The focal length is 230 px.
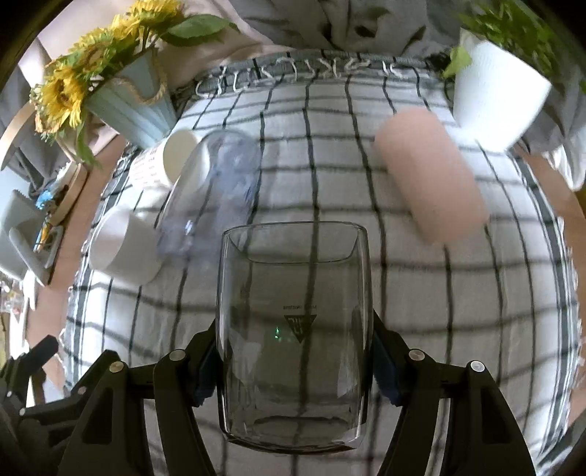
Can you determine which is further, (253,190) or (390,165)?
(253,190)

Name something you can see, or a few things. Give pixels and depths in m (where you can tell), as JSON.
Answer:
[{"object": "clear glass cup", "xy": [293, 322]}, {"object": "pink tumbler", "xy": [432, 176], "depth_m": 0.136}, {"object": "clear plastic jar", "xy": [209, 190]}, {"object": "white ribbed pot", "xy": [494, 95]}]

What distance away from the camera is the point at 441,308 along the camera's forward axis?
0.147m

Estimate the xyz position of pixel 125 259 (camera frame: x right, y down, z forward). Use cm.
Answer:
(-14.4, 0.7, 15.1)

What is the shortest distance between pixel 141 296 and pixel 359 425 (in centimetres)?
22.4

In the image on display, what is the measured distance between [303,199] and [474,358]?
8.22 inches

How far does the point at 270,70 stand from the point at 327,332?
41.3 centimetres

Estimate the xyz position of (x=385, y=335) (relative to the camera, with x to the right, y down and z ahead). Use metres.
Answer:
(0.038, 0.035, 0.085)

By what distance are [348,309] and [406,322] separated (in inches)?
3.79

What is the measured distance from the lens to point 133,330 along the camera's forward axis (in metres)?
0.178

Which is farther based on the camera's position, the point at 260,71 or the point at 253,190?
the point at 260,71

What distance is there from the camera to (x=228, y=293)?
8.7cm

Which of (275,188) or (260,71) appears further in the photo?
(260,71)

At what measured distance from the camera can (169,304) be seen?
184 millimetres

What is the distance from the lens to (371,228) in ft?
0.601

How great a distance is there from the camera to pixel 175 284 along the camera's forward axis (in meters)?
0.191

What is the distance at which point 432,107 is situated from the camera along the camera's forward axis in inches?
9.59

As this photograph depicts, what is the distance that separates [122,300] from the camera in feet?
0.635
